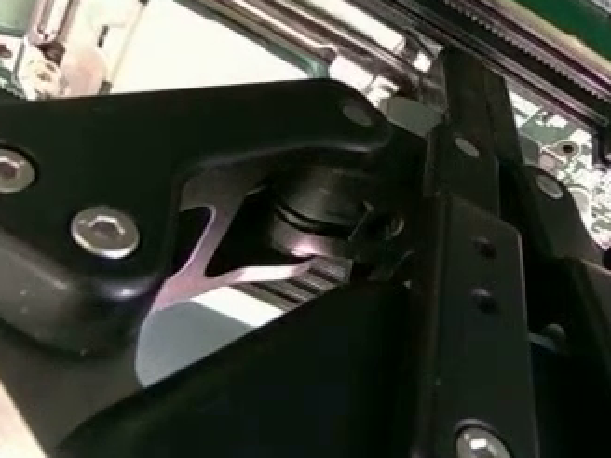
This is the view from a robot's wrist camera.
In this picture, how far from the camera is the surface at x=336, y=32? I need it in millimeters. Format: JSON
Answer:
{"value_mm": 153}
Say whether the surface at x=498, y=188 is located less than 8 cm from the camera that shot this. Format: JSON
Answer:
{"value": false}
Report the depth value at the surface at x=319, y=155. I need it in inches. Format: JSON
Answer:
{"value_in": 4.1}
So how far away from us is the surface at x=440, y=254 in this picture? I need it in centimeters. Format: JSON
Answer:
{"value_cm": 8.5}
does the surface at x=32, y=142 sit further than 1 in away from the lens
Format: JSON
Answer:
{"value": true}
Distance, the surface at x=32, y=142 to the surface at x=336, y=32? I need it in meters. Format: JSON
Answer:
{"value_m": 0.086}
